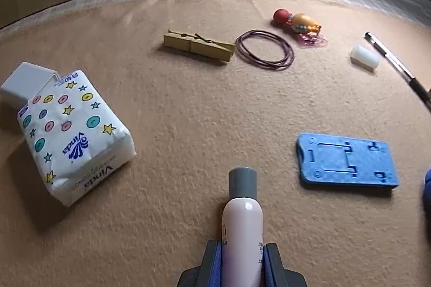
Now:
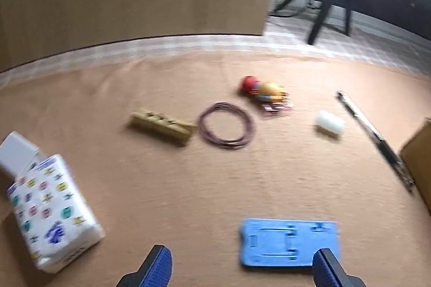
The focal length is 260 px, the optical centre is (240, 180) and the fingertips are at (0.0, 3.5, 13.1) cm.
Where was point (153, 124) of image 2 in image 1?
[188, 43]
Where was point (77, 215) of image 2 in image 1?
[106, 124]
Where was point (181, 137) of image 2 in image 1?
[220, 56]
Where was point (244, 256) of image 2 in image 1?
[304, 171]
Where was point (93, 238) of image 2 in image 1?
[124, 155]
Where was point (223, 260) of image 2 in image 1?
[280, 176]
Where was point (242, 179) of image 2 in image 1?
[289, 97]
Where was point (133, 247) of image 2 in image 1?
[174, 165]
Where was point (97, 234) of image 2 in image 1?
[128, 149]
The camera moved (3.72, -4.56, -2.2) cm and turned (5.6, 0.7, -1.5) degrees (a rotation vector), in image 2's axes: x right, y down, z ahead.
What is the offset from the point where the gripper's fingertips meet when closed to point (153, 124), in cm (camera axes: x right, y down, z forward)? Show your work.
In image 1: (188, 43)
Lens distortion: too large to triangulate
Estimated depth ≈ 22.6 cm
Right of the camera ≈ -8.0 cm
Down from the camera ≈ -5.1 cm
From the fingertips = (right, down, depth) - fingertips = (-8.0, -5.1, 22.6) - (0.0, 3.5, 13.1) = (-8.0, -8.6, 9.5) cm
Between the fingers? no
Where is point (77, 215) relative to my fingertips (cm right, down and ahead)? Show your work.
In image 1: (106, 124)
Lens distortion: too large to triangulate
Estimated depth ≈ 15.4 cm
Right of the camera ≈ -11.3 cm
Down from the camera ≈ 2.5 cm
From the fingertips = (right, down, depth) - fingertips = (-11.3, 2.5, 15.4) - (0.0, 3.5, 13.1) = (-11.3, -1.0, 2.3) cm
Between the fingers? no
